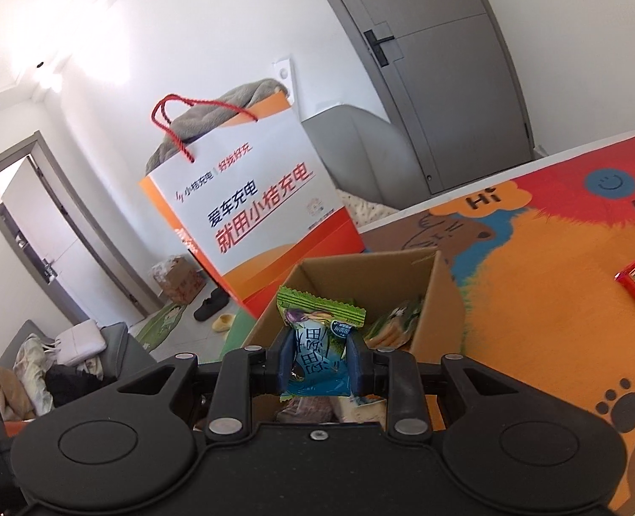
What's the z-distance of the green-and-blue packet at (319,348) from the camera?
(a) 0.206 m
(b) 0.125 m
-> (b) 0.125 m
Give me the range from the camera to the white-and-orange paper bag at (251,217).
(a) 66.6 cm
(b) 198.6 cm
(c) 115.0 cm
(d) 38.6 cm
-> (d) 38.6 cm
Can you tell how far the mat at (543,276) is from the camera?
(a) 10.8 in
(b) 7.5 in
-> (a) 10.8 in
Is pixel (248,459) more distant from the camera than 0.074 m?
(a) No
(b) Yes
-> (a) No
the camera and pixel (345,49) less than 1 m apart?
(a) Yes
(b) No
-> (b) No
